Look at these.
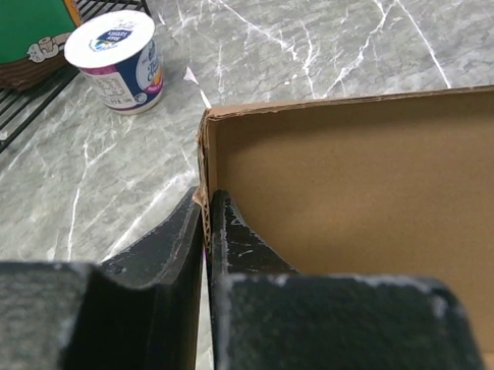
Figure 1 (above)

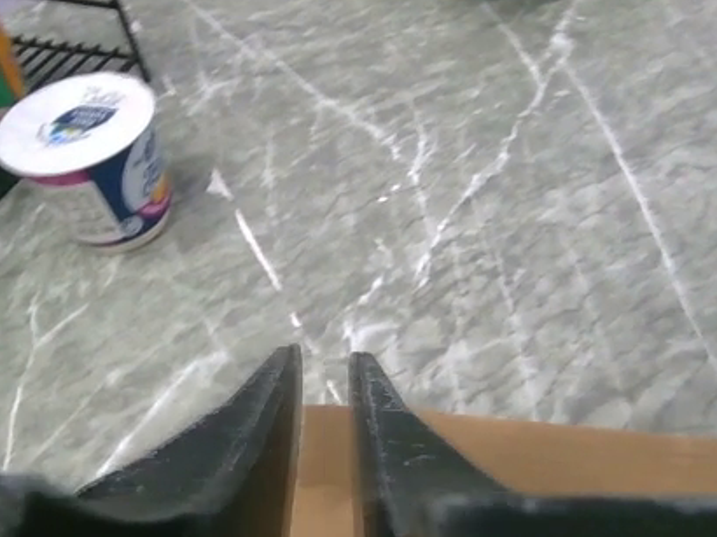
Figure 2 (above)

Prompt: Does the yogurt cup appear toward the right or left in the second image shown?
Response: Left.

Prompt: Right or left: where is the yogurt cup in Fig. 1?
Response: Left.

